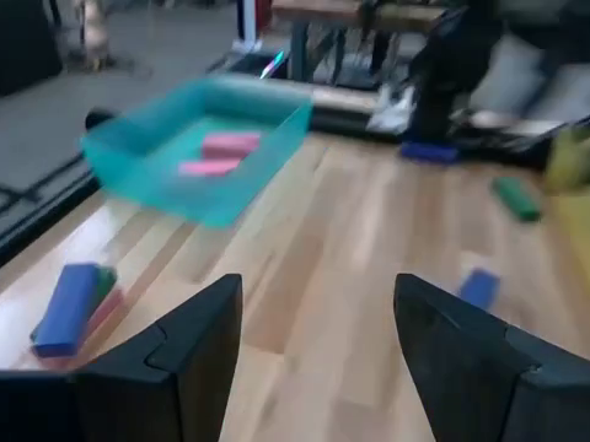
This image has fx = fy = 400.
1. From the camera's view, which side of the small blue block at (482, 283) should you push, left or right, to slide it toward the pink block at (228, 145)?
right
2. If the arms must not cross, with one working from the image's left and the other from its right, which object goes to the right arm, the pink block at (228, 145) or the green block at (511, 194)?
the green block
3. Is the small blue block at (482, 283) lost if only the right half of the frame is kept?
no
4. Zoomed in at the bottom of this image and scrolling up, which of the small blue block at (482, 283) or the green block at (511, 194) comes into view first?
the small blue block
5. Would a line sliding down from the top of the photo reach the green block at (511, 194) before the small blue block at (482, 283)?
yes
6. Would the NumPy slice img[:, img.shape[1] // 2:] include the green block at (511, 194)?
yes
